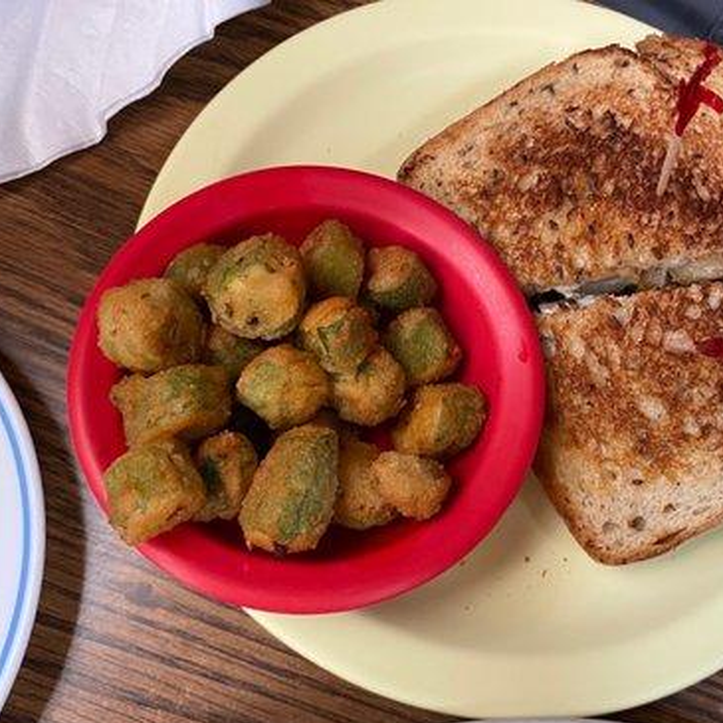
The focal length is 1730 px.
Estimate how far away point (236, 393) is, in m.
0.456
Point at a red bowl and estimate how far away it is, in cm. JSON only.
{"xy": [460, 306], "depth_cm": 48.0}
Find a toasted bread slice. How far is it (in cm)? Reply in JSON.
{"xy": [613, 161], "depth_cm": 49.7}
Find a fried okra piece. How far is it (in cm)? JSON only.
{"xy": [294, 492], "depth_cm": 43.7}
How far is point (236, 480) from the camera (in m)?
0.446
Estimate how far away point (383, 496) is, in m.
0.455
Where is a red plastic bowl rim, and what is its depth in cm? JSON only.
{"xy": [436, 549], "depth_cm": 45.6}
